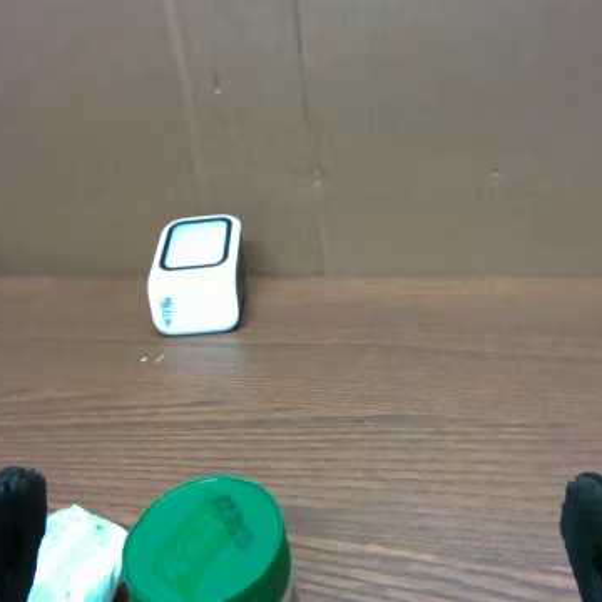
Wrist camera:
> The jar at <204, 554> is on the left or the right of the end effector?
Left
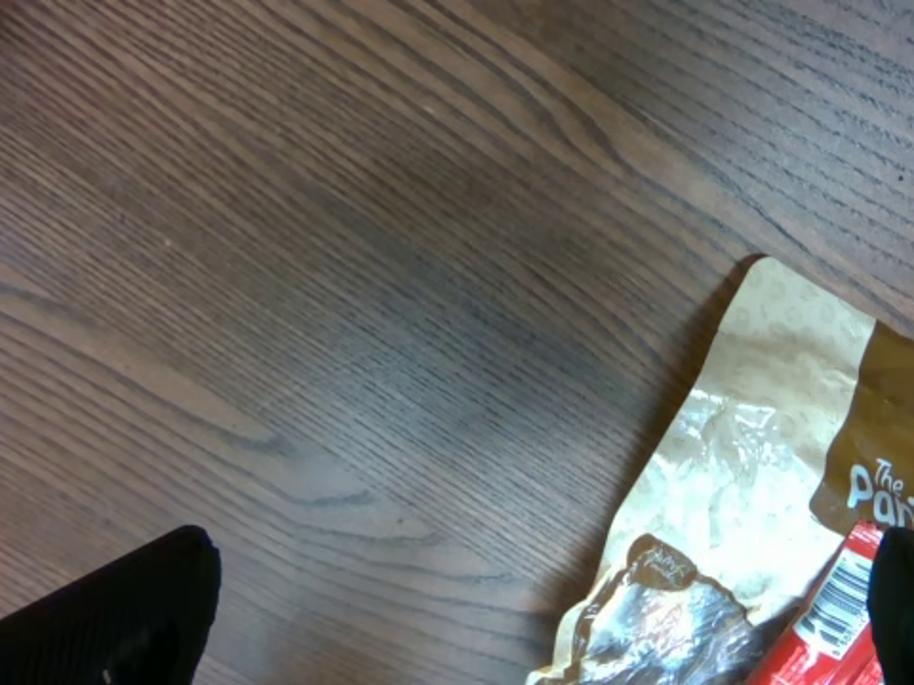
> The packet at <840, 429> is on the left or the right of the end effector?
Right
